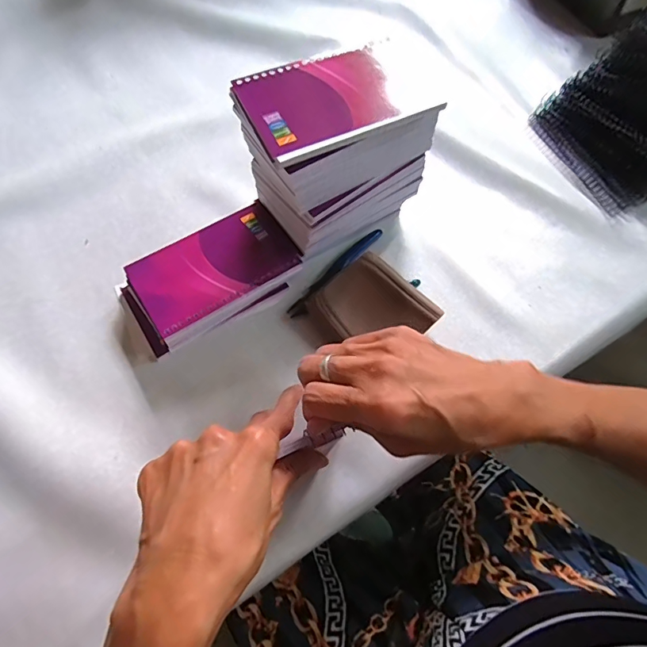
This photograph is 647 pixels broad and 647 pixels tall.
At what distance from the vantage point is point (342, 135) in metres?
0.298

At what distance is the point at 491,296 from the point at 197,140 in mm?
351

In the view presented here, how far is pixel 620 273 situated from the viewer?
1.389 feet

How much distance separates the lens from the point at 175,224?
17.25 inches

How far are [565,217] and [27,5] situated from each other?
2.329ft

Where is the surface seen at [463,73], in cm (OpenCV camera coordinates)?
(17.2, -30.7, 54.3)

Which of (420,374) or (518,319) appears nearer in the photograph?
(420,374)

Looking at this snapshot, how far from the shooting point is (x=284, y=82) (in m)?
0.319

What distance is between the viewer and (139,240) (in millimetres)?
429

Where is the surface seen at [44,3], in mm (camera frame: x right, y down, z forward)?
(-363, -417, 577)

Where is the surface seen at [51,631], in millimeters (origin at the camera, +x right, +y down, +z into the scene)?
(-178, 202, 290)

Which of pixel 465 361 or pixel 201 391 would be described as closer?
pixel 465 361

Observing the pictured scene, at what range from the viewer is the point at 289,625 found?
1.444ft

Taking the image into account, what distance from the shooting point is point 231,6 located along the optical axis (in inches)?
23.39

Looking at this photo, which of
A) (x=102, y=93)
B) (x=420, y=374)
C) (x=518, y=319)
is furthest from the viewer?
(x=102, y=93)

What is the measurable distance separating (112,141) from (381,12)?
15.29 inches

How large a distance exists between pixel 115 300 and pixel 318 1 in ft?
1.637

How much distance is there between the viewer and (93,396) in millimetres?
361

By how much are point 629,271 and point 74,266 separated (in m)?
0.527

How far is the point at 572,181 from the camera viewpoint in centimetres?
47.3

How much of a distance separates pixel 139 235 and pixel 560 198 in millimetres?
430

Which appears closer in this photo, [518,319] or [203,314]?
[203,314]

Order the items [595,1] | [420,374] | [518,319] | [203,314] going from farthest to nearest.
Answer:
[595,1] > [518,319] > [203,314] > [420,374]
